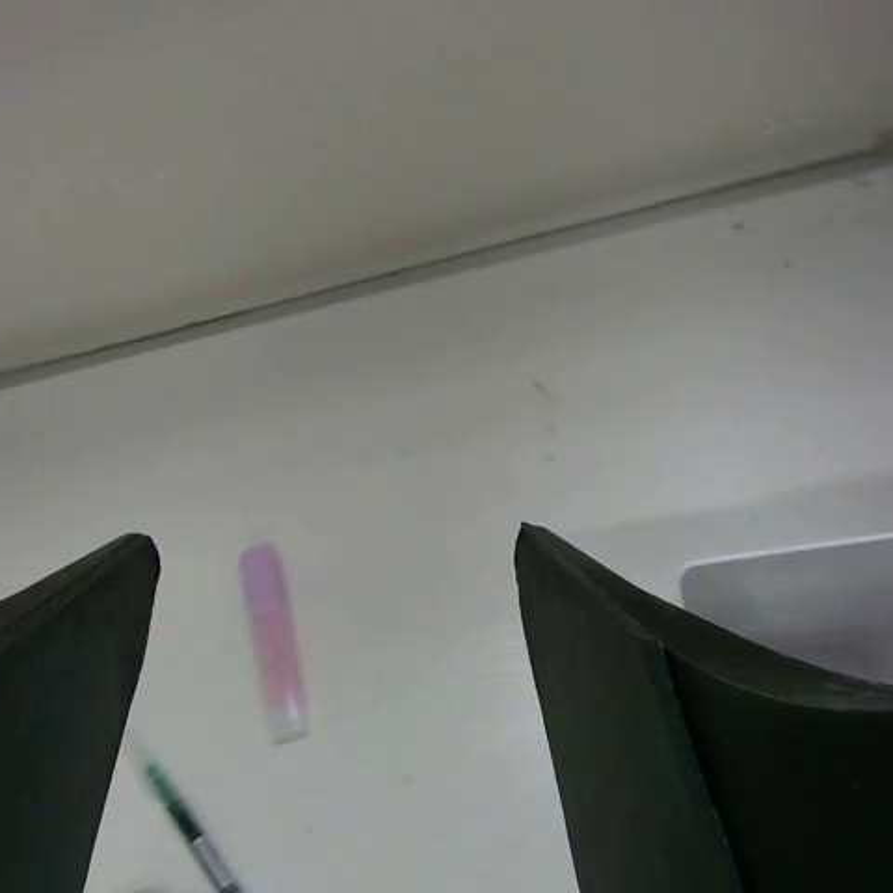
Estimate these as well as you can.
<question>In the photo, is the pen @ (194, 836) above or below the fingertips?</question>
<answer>below</answer>
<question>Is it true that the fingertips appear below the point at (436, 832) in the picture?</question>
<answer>no</answer>
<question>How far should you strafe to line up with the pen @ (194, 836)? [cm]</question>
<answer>8.7 to the left</answer>
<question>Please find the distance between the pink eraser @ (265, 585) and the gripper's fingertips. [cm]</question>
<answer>32.0</answer>
